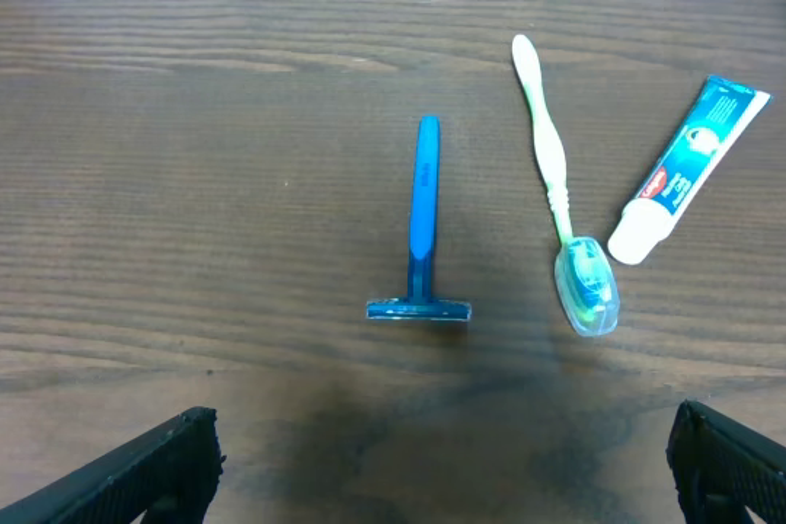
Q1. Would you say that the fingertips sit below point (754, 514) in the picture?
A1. no

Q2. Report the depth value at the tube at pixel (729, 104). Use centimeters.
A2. 24.0 cm

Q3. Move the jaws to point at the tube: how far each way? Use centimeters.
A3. right 15.2 cm, up 4.0 cm

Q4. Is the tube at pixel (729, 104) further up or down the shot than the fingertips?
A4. up

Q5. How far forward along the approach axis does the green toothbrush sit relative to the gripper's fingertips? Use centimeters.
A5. 9.3 cm

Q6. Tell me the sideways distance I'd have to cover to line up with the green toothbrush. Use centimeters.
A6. right 5.9 cm

